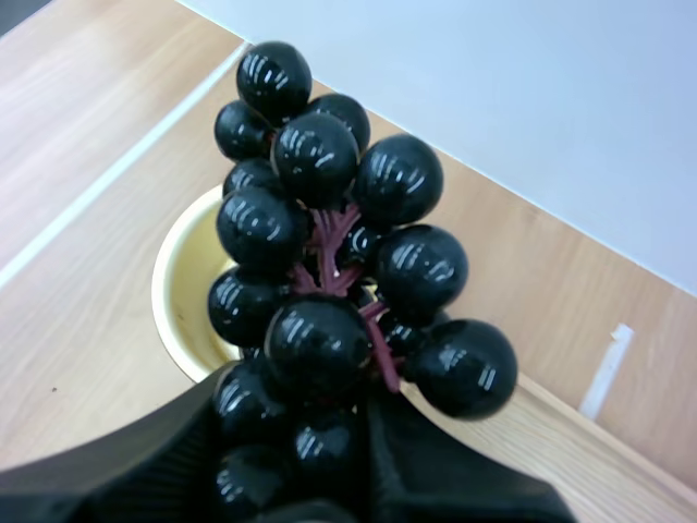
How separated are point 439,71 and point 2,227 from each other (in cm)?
39.6

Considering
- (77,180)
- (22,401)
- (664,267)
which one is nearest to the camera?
(22,401)

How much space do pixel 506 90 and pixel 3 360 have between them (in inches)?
17.07

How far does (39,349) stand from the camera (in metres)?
0.331

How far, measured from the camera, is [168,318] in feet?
0.886

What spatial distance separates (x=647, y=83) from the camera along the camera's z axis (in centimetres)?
24.4

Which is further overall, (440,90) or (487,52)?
(440,90)

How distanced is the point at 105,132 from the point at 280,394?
41.8 centimetres

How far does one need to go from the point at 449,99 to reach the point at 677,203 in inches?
7.21

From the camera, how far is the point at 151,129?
41.0 cm

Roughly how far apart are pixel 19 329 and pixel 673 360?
522 millimetres

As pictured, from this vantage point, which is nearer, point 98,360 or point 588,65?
point 588,65

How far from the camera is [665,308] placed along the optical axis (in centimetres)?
34.8

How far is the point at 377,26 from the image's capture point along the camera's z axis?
331mm

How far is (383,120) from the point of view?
16.41 inches

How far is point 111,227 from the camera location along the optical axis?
371mm

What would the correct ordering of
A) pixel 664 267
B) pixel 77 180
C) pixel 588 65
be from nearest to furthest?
pixel 588 65
pixel 664 267
pixel 77 180

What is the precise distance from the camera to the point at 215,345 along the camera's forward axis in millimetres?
309

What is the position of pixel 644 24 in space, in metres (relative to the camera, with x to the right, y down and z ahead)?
(0.154, -0.127, 0.221)

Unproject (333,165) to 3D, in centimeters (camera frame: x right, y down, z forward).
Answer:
(-0.4, -2.3, 9.8)

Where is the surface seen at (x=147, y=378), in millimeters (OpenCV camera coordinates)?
(-157, 88, 324)

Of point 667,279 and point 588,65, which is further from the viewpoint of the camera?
point 667,279

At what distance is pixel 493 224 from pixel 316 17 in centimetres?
23.7
